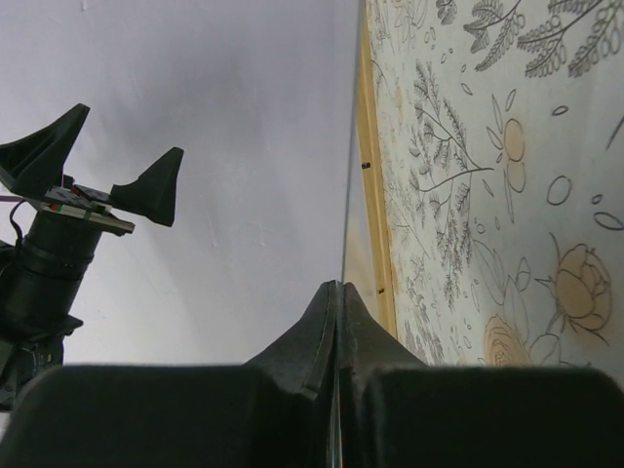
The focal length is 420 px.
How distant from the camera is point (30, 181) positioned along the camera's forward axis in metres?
0.340

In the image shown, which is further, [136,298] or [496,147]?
[136,298]

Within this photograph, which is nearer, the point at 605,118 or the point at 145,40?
the point at 605,118

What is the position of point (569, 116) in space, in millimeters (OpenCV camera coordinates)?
(47, -21, 73)

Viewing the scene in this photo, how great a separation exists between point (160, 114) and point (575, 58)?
50.7cm

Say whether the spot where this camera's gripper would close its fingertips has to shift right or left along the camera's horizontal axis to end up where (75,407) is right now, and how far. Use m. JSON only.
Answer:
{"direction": "left", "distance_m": 0.027}

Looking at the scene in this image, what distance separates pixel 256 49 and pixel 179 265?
306 mm

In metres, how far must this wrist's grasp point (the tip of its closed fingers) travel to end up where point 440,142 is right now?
0.069

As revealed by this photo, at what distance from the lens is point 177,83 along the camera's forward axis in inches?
19.53

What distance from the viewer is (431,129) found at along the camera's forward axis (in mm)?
169

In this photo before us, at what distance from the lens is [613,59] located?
60 millimetres

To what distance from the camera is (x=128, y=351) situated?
2.190 ft

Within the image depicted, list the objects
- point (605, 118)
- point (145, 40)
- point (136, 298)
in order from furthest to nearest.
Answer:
point (136, 298) → point (145, 40) → point (605, 118)

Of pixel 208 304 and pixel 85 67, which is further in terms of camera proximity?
pixel 208 304

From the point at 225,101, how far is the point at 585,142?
480 millimetres

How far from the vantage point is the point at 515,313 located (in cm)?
11.0

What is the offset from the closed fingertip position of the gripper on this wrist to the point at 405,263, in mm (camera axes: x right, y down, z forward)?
(57, 1, 146)

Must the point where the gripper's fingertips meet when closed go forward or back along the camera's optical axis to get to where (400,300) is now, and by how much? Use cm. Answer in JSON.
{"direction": "forward", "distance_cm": 20.2}

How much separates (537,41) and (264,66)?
1.463 ft

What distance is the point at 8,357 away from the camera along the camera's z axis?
386 millimetres

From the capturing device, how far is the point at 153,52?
0.481 m

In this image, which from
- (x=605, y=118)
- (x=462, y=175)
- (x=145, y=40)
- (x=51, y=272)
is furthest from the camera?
(x=145, y=40)

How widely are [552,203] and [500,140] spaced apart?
0.027m

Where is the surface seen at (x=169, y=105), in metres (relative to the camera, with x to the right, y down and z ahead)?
(-0.167, -0.150, 0.507)

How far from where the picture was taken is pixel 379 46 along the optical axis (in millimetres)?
261

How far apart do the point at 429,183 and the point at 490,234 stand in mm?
69

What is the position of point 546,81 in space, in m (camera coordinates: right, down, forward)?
(0.045, -0.030, 0.079)
